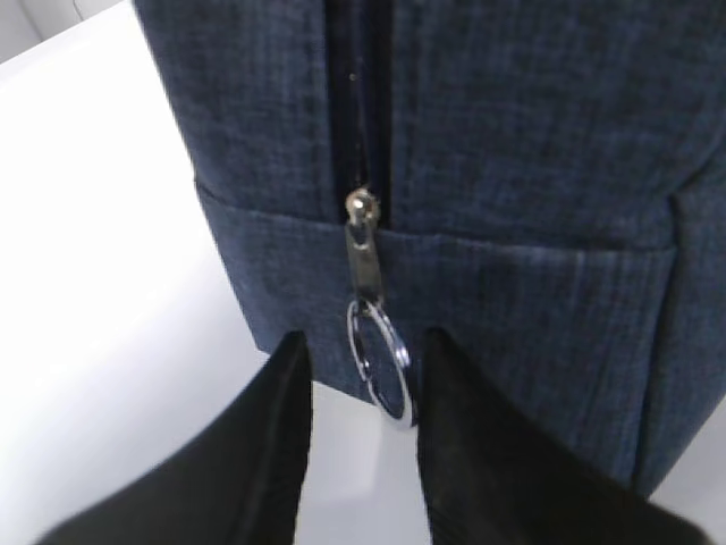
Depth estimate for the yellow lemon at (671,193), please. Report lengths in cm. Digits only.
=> not in the image
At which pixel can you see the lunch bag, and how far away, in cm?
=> (511,149), 8.6 centimeters
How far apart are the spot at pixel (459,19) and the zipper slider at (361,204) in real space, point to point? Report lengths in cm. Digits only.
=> 4.0
